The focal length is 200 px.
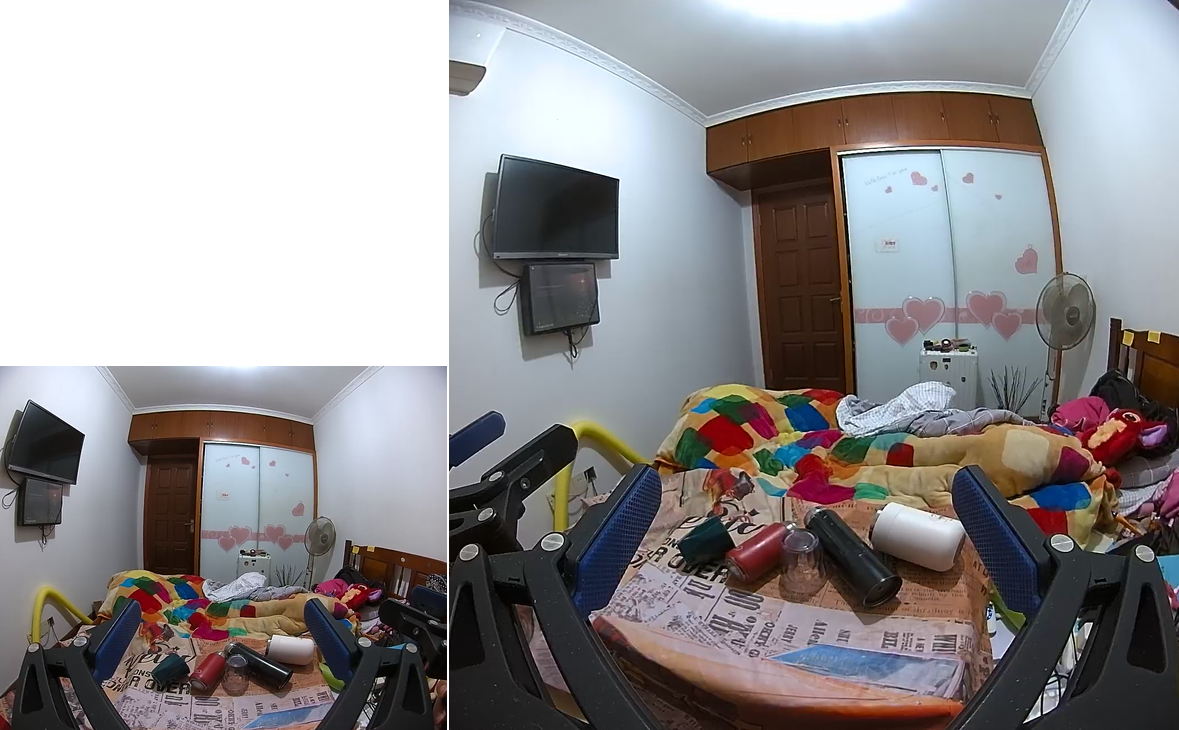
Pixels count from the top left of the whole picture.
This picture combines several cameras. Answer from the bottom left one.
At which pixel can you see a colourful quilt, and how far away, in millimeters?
[197, 603], 1057 millimeters

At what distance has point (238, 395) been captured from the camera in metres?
1.826

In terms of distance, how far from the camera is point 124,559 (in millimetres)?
2421

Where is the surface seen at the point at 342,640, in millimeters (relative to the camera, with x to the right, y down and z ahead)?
(57, 45, 74)

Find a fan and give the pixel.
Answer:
(319,536)

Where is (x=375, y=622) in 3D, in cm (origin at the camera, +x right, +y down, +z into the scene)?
(97.8, 48.5, 91.0)

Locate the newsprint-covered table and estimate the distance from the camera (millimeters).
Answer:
(209,708), 337 millimeters

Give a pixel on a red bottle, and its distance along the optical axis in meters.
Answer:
(206, 670), 0.410 meters

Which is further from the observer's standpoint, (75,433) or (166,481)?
(166,481)

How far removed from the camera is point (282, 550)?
7.903ft

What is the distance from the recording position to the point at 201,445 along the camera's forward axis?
2.181m

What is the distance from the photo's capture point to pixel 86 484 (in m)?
1.407

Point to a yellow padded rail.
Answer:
[37,611]

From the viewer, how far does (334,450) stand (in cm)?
179.9

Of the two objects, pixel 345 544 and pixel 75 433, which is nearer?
pixel 75 433

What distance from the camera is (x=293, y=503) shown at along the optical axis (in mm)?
2352

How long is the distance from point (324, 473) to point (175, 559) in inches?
97.62

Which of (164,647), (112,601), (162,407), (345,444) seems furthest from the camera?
(162,407)

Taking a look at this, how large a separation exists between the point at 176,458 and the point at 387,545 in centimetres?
297.3

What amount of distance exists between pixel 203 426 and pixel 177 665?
253.4cm

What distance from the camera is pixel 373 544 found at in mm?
1293

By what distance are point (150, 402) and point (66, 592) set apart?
2395mm

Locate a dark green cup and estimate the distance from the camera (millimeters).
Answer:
(169, 669), 409 millimeters
